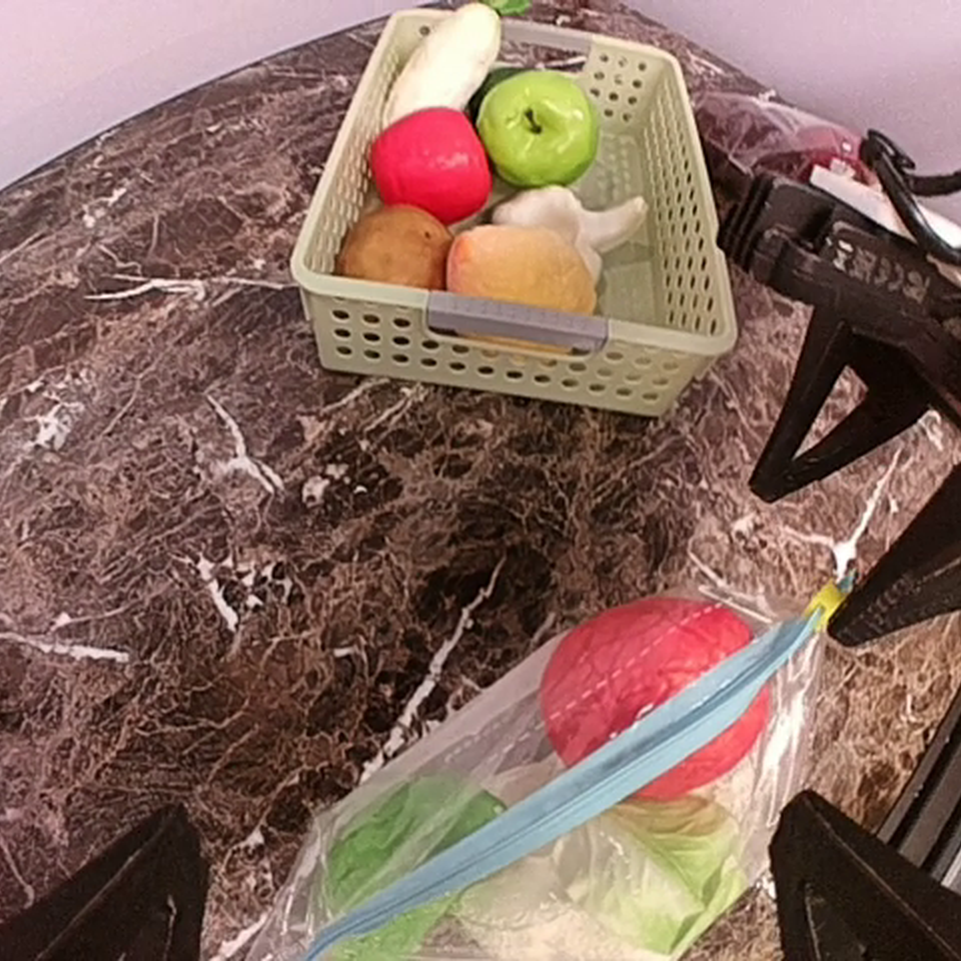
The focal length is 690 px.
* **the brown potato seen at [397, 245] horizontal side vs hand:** Left.
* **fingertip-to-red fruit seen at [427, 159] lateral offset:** Left: 0.03 m.
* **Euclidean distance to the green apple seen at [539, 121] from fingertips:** 0.38 m.
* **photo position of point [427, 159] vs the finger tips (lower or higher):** Higher.
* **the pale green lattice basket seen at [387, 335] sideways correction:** Left: 0.05 m.
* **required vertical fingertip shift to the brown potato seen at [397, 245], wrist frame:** Up: 0.06 m.
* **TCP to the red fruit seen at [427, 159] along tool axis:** 0.34 m.
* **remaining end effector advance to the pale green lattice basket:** 0.27 m.
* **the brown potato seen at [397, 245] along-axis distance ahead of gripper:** 0.29 m.
